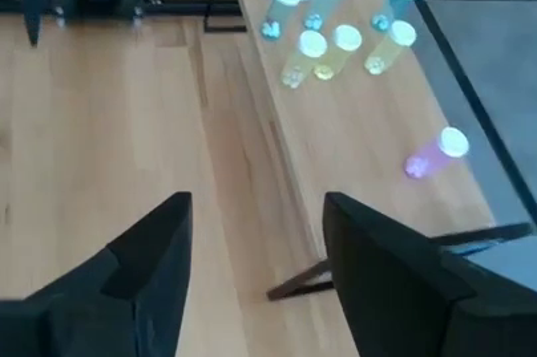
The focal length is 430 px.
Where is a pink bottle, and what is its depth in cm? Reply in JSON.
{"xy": [447, 149], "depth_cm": 37.5}
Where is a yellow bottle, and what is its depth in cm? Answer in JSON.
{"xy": [347, 36], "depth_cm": 40.9}
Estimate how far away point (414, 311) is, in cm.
6.5
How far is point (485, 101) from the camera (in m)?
2.01
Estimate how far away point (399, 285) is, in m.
0.07
